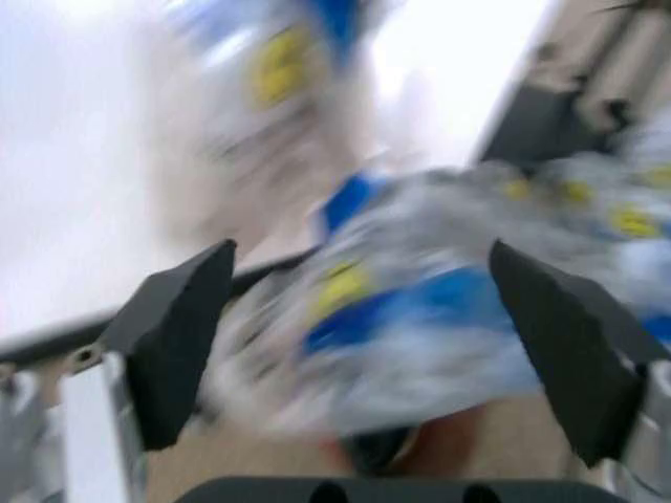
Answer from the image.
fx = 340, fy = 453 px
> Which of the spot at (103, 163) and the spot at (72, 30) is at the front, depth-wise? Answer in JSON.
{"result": "spot at (72, 30)"}
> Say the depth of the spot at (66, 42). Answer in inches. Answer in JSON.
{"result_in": 11.4}
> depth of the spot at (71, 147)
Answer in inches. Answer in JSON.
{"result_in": 13.5}
